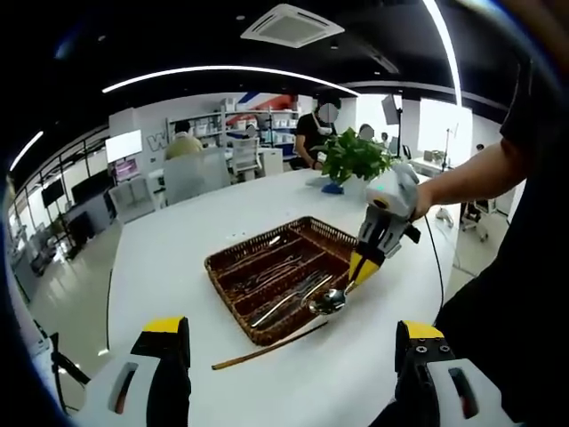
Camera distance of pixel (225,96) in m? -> 3.68
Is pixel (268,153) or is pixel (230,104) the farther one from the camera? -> pixel (230,104)
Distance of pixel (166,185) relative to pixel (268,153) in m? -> 2.26
